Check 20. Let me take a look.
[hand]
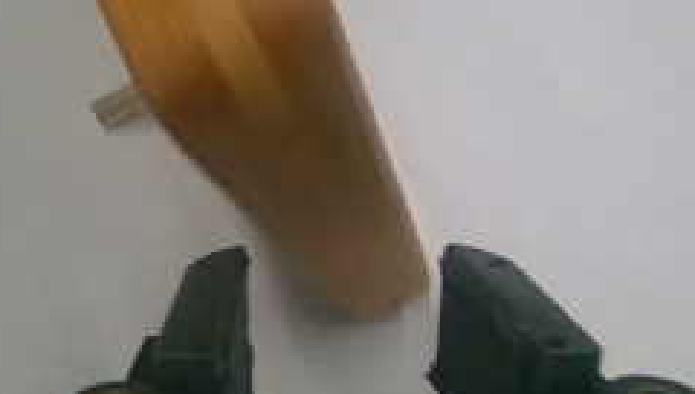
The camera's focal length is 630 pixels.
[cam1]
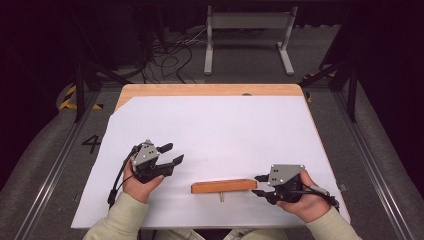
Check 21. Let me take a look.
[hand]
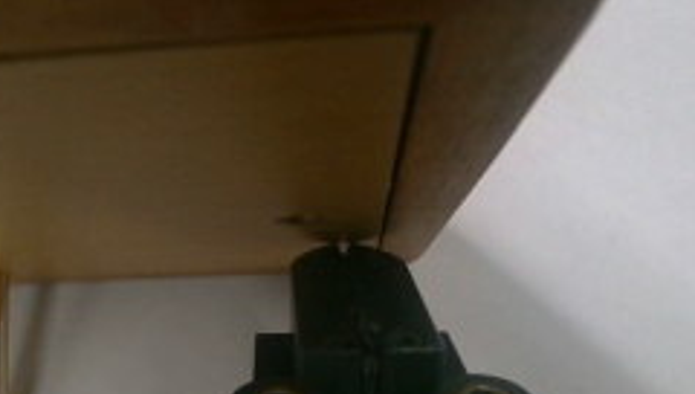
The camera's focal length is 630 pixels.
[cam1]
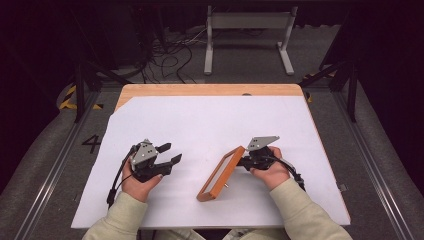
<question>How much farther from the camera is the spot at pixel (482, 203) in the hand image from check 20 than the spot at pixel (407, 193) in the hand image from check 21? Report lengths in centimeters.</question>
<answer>11.8</answer>
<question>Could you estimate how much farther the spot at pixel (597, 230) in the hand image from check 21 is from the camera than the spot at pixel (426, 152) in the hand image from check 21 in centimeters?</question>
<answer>8.3</answer>
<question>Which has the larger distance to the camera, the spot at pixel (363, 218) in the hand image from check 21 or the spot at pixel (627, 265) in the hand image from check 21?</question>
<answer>spot at pixel (627, 265) in the hand image from check 21</answer>
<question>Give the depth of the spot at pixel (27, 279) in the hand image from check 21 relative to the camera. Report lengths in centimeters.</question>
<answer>13.8</answer>
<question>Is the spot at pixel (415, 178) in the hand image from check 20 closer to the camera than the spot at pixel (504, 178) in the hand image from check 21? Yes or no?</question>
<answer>no</answer>
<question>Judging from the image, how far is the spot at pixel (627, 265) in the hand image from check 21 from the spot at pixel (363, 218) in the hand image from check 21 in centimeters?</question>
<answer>8.2</answer>
